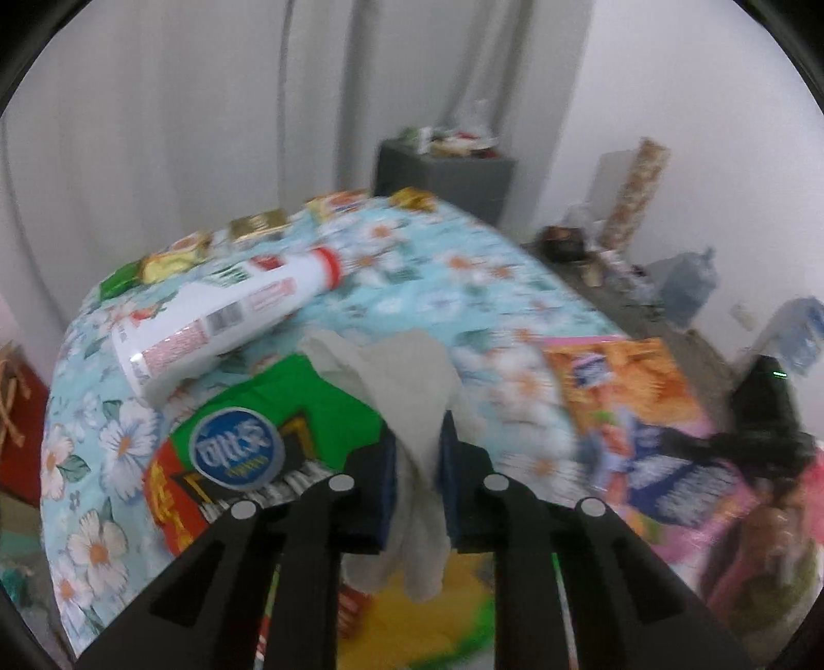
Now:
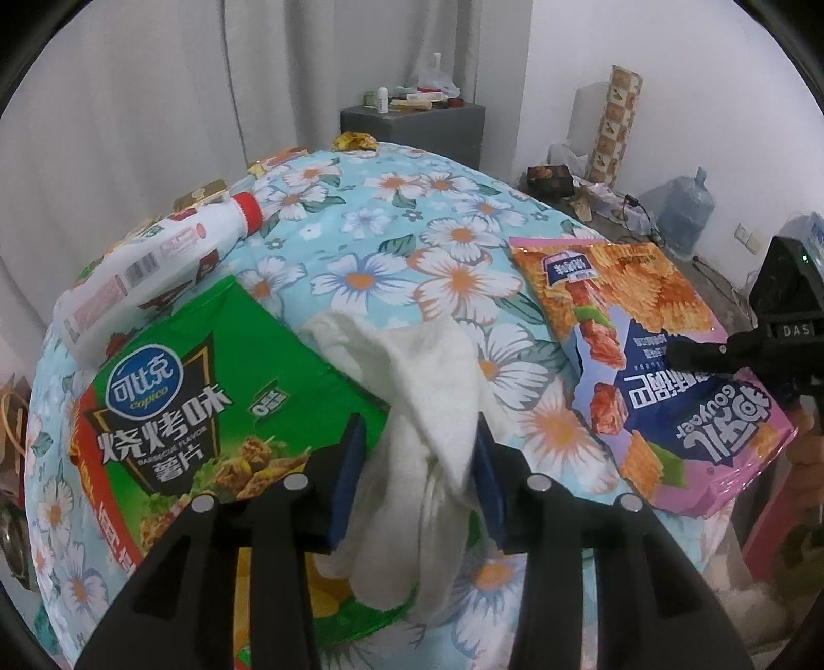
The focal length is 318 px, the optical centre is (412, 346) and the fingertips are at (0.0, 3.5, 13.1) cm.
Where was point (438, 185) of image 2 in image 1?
[498, 272]
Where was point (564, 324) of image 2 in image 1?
[587, 426]
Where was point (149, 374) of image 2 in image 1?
[241, 440]
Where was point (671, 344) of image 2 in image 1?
[664, 435]
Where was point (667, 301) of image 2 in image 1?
[665, 396]
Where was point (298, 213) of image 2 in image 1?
[376, 280]
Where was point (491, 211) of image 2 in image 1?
[544, 310]
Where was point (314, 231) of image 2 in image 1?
[395, 305]
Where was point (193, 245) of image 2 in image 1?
[280, 302]
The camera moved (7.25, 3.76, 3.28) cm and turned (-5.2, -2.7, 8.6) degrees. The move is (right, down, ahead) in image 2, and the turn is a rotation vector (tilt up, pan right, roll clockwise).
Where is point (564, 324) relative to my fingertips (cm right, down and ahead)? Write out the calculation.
Same point in image 1: (587, 426)
Lens distortion: too large to triangulate
Estimated depth ≈ 17.0 cm
Right of the camera ≈ 8.9 cm
Down from the camera ≈ -1.3 cm
From the fingertips = (right, down, depth) − fingertips = (8.9, -1.3, 17.0) − (0.0, 3.5, 13.1) = (8.9, -4.8, 3.9) cm
Between the fingers? no
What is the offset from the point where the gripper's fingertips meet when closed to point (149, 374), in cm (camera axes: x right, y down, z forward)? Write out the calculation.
Same point in image 1: (241, 440)
Lens distortion: too large to triangulate
Estimated depth ≈ 14.7 cm
Right of the camera ≈ -16.4 cm
Down from the camera ≈ 1.8 cm
From the fingertips = (right, down, depth) − fingertips = (-16.4, 1.8, 14.7) − (0.0, 3.5, 13.1) = (-16.4, -1.7, 1.6) cm
Between the fingers? no
